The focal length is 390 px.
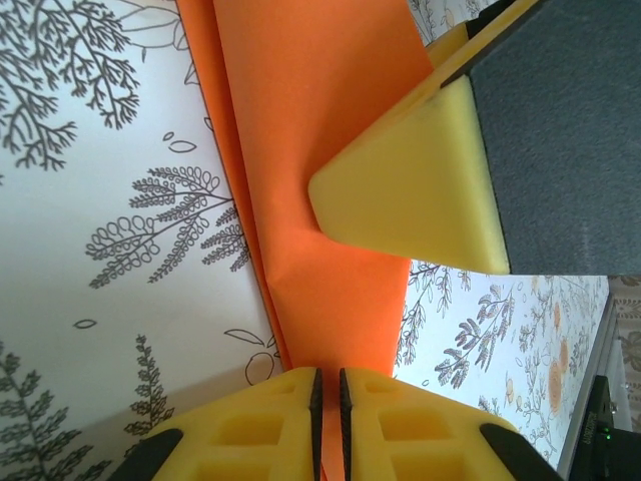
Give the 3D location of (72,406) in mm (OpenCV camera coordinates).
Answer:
(-42, 28, 65)

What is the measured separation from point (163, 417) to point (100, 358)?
1.8 centimetres

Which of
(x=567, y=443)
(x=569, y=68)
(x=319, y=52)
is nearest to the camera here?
(x=569, y=68)

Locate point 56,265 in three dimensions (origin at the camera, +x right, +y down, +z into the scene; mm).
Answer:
(-45, 4, 65)

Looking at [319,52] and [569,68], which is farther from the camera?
[319,52]

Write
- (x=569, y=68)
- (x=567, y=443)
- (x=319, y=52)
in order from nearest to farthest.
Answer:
(x=569, y=68)
(x=319, y=52)
(x=567, y=443)

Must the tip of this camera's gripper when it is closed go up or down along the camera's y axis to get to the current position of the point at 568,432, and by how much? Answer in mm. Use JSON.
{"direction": "down", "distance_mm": 125}

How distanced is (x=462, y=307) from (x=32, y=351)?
164 millimetres

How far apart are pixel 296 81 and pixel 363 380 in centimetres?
6.4

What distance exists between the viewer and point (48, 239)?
2.52 inches

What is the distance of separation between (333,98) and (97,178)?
0.050 metres

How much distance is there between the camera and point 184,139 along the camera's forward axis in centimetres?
8.4

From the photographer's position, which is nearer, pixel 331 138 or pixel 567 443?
pixel 331 138

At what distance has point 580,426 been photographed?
0.357 meters

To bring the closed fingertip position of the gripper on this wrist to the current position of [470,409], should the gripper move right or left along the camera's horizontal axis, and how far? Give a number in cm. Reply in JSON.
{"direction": "right", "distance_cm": 2.4}

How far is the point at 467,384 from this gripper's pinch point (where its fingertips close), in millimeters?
114

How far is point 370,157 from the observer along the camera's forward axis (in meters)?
0.074

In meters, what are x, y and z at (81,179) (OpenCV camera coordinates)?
(-0.043, -0.011, 0.068)

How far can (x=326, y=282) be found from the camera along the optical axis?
9.3 cm

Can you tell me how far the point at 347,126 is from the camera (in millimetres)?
88

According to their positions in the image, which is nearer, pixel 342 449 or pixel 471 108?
pixel 471 108

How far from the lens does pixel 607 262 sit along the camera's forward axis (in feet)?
0.223

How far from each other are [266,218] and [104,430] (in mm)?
51

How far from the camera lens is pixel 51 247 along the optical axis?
6.4cm

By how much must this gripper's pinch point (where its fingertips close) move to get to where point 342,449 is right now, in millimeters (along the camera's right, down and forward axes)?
(3, 18, 4)

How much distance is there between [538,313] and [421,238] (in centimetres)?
24.7

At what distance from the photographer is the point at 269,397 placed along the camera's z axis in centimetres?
7.4
